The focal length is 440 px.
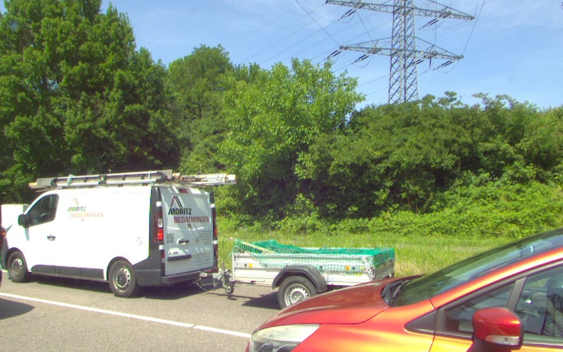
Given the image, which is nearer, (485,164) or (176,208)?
(176,208)

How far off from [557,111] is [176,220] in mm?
21690

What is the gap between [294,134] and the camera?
19389mm

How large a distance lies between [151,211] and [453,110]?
15.5 meters

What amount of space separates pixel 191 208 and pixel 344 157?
35.4ft

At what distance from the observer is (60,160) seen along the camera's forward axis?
90.2 ft

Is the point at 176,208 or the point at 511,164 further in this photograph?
the point at 511,164

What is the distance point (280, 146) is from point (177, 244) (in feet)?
38.3

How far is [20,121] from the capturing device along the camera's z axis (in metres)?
21.5

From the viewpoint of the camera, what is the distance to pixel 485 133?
66.3 feet

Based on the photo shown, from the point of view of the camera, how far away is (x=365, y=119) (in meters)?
20.6

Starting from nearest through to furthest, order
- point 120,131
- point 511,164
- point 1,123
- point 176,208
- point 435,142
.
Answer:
point 176,208
point 435,142
point 511,164
point 120,131
point 1,123

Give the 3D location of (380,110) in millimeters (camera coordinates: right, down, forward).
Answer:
(4212, -2701, 19840)

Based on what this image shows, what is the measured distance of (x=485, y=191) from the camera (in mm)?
18038

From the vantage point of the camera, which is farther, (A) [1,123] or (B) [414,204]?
(A) [1,123]

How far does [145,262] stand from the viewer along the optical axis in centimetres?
704

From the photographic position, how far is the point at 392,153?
1872cm

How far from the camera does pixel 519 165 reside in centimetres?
1823

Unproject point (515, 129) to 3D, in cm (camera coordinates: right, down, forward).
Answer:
(928, -174, 1887)

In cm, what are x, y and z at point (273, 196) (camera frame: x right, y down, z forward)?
(-43, 90, 2013)

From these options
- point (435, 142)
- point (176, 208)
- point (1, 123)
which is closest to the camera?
point (176, 208)

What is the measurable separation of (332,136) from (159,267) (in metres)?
12.1

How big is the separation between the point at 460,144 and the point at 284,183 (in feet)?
25.4
